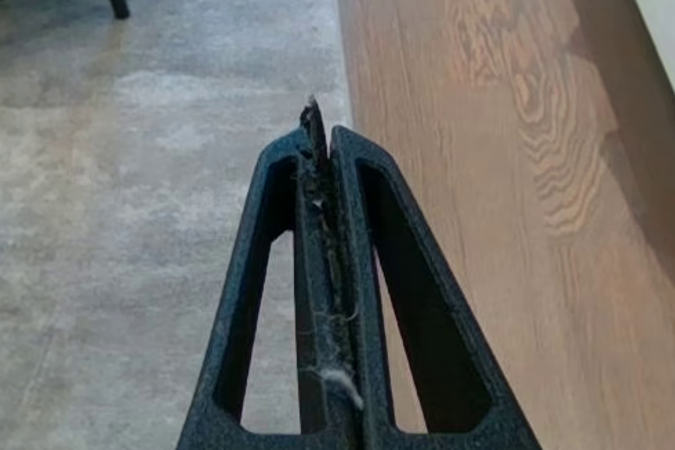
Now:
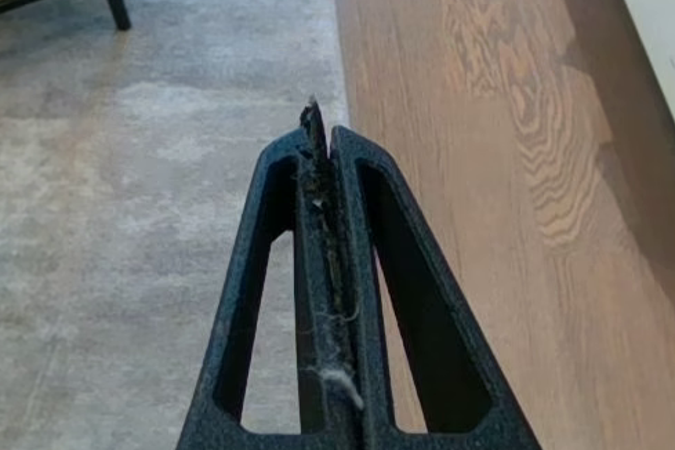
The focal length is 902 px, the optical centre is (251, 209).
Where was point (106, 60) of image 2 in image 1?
[104, 48]
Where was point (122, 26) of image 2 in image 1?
[120, 15]
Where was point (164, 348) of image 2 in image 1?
[163, 338]
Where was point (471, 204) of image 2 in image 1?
[474, 194]
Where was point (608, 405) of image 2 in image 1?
[614, 396]
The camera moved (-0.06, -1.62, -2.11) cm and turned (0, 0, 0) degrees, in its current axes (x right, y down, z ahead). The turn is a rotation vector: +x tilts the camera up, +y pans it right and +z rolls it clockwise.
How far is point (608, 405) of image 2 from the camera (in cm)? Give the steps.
Match in image 1: (614, 396)
Lens distortion: small
Without the rotation = (614, 396) rotated by (0, 0, 0) degrees = (614, 396)
Parallax in y = 396 - 405 = -9 px, too small to triangulate
Depth by eye ≈ 118.9 cm
